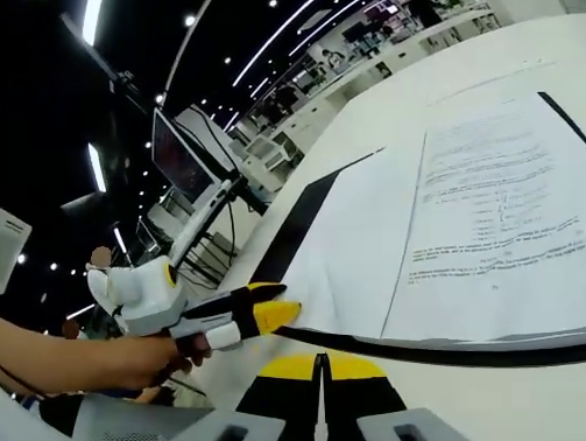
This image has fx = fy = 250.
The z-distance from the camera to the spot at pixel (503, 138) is 17 centimeters.
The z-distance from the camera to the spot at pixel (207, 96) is 511 centimeters.
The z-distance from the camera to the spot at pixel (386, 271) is 19 centimeters.
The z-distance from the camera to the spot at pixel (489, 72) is 29 centimeters.
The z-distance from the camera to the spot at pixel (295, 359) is 9 centimeters.
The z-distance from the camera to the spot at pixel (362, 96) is 91 centimeters.
